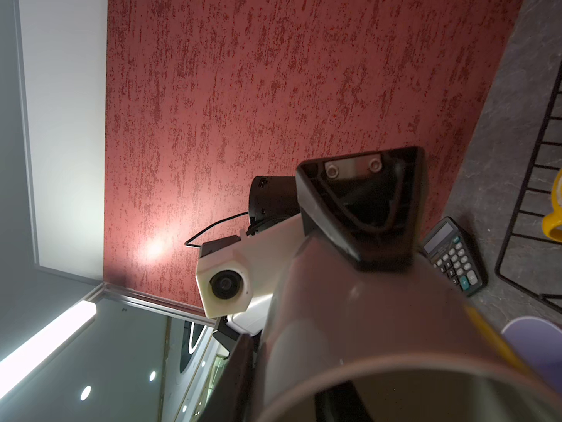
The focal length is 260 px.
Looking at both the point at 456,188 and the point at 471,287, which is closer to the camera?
the point at 471,287

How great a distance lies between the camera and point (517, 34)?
504mm

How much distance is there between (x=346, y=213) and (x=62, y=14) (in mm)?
933

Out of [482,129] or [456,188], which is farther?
[456,188]

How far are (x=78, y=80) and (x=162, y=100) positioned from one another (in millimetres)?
243

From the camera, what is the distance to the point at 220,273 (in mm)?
164

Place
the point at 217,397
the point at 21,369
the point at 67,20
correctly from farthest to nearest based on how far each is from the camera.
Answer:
1. the point at 67,20
2. the point at 21,369
3. the point at 217,397

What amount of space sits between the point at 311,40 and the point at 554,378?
677 millimetres

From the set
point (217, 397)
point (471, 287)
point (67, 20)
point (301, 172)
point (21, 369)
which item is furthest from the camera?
point (67, 20)

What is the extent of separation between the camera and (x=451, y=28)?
0.585m

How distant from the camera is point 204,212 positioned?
77.7 cm

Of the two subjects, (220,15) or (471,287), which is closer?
(471,287)

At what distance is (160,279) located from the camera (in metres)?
0.864

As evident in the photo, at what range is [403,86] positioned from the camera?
0.629m

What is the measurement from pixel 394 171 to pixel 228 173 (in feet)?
2.120

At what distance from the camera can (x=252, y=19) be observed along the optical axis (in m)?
0.613

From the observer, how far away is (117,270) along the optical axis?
0.870m

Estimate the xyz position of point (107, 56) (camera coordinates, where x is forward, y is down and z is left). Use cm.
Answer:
(66.6, -38.2, 45.9)

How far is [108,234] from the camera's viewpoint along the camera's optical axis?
83.2cm

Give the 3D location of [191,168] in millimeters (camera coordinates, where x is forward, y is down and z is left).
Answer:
(739, -116, 257)

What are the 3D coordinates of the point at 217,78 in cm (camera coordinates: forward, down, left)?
(65.9, -32.2, 16.5)

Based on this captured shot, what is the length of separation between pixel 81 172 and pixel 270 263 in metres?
0.854

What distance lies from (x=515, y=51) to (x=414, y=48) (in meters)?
0.190
